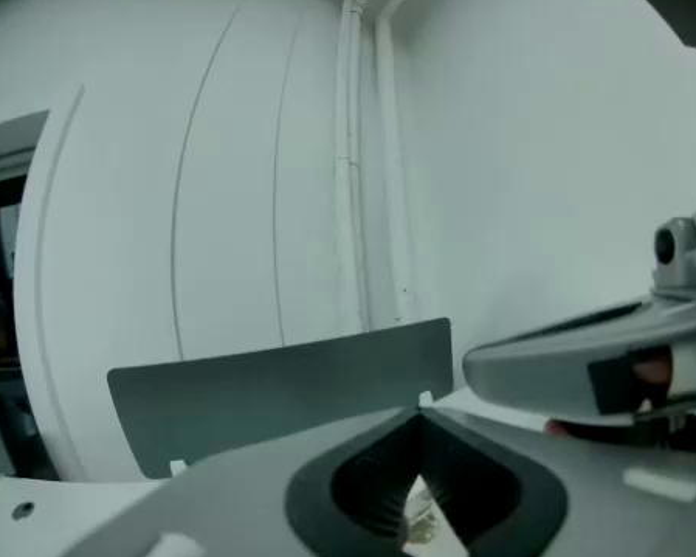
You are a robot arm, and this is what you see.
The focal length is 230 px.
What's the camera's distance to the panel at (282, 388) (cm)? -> Approx. 43.9 cm.
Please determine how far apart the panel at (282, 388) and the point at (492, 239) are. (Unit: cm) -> Approx. 71.3 cm.
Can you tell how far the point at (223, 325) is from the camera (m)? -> Approx. 0.660 m.
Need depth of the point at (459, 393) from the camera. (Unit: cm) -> Approx. 59.6 cm.
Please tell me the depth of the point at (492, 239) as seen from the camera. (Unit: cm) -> Approx. 65.0 cm.
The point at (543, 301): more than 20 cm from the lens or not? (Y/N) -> Y.
